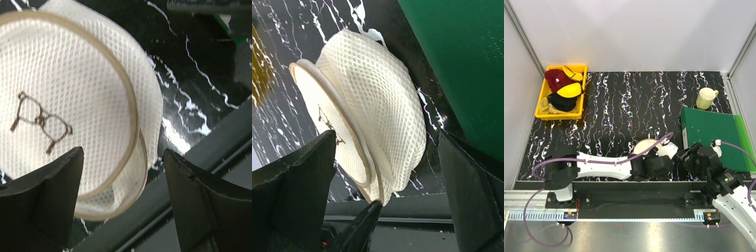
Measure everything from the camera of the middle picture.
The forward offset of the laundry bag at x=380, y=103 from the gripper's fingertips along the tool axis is 2.6 inches.
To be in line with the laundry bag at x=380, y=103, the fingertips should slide 0.2 inches to the left.
